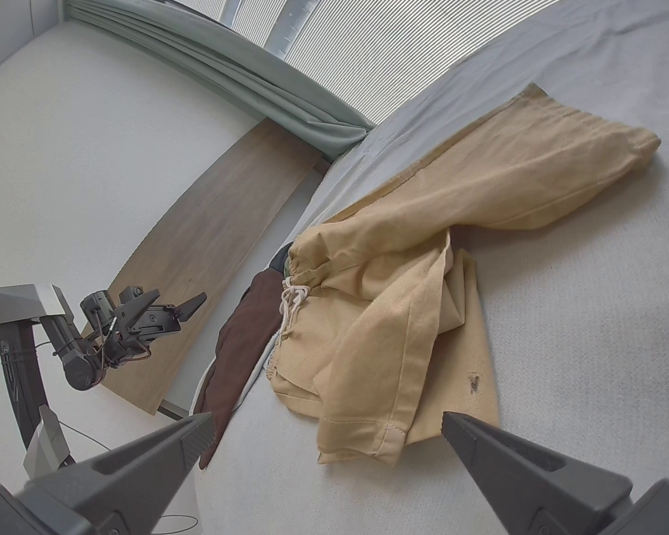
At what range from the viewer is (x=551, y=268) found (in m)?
0.12

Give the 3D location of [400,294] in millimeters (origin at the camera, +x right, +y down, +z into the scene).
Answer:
(35, 14, 125)

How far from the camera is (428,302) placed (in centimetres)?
11.5

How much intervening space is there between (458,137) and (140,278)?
1037 millimetres

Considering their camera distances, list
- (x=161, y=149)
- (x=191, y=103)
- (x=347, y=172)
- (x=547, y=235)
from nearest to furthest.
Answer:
(x=547, y=235) → (x=347, y=172) → (x=161, y=149) → (x=191, y=103)

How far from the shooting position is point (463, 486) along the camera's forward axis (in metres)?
0.08

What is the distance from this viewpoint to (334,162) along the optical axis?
4.125ft

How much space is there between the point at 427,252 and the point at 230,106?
1.53 metres

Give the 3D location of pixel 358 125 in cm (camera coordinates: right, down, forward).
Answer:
(12.3, -71.4, 114.1)

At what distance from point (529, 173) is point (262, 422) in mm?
371

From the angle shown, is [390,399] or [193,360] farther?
[193,360]

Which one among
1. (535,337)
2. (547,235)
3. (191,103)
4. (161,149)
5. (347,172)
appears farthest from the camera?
(191,103)

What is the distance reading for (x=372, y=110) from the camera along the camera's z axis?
112.6 centimetres

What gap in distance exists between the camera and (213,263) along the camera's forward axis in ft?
3.02

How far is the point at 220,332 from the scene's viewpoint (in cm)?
53.6

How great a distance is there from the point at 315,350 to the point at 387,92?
1.23m

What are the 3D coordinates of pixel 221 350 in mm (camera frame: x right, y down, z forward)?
(-253, 182, 489)

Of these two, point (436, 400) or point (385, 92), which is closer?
point (436, 400)

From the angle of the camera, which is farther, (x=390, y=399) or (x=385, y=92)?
(x=385, y=92)

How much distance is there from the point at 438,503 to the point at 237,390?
1.242 feet

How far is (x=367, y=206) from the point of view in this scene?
42.8cm

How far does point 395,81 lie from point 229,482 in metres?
1.43

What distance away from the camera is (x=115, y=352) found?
29.4 centimetres
